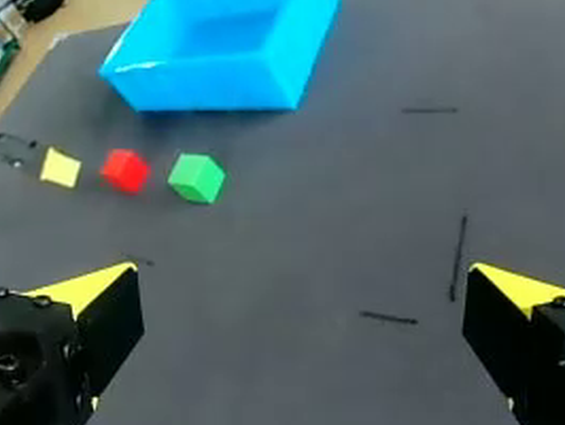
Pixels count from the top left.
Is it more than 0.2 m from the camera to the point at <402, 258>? Yes.
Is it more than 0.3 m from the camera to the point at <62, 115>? Yes.
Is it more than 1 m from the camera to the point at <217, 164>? No.
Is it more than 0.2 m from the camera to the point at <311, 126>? Yes.
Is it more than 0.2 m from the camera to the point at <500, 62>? Yes.
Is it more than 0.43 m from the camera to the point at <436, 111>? No.
